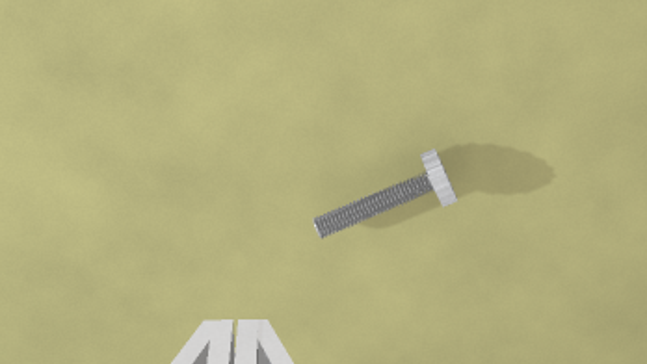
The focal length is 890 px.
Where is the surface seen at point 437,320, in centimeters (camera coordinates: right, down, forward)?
(4.3, 5.2, 33.9)

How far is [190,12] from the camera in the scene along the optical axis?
27.8cm

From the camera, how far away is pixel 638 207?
321 mm

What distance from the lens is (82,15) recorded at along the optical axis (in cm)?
27.6

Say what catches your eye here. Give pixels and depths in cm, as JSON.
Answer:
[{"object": "bolt", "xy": [391, 197], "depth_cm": 29.9}]

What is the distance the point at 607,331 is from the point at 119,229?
186 millimetres

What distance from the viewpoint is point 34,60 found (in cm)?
28.2

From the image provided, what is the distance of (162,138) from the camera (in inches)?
11.72

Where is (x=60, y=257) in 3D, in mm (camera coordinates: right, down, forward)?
(-94, 27, 318)

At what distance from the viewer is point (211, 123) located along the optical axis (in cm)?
29.6

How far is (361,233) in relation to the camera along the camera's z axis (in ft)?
1.048

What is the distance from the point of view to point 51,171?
0.301 m
